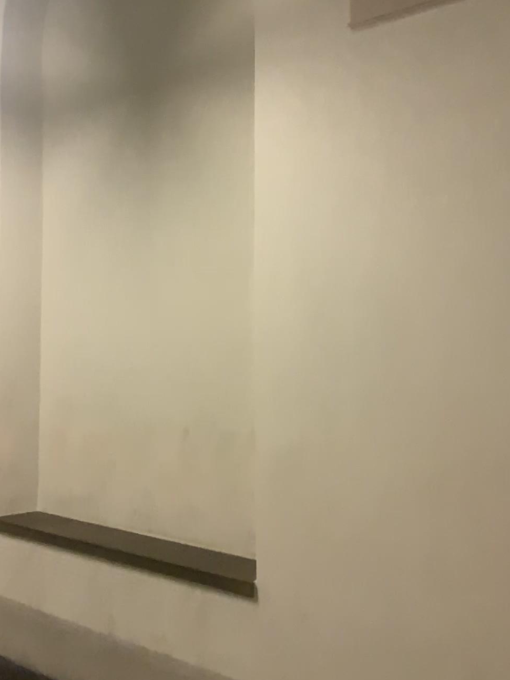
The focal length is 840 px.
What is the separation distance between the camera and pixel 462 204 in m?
2.80

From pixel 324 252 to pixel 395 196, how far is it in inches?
13.8

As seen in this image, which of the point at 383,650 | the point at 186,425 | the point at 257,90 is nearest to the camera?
the point at 383,650

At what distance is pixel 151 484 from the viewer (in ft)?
13.6

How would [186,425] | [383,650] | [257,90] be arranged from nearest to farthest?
1. [383,650]
2. [257,90]
3. [186,425]

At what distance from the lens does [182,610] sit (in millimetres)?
3638

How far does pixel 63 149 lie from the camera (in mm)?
4592

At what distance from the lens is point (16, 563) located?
438cm

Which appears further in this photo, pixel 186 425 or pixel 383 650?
pixel 186 425

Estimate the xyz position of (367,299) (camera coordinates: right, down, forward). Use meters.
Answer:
(0.41, -0.15, 3.04)

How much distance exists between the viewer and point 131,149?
4.26m

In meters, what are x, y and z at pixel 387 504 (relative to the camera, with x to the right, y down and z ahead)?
(0.46, 0.57, 2.99)

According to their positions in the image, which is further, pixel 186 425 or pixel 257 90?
pixel 186 425

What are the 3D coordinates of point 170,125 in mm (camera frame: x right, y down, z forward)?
(-418, -1062, 4075)

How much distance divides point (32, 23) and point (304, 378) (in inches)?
110

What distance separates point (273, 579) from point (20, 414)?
1939 mm

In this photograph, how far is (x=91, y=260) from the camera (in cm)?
445

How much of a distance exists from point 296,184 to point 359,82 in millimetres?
449

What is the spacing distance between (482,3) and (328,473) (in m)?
1.73

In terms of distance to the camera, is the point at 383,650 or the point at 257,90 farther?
the point at 257,90

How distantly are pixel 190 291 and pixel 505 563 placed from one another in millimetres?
1903

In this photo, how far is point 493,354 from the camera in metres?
2.73

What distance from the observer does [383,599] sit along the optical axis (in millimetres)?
2996
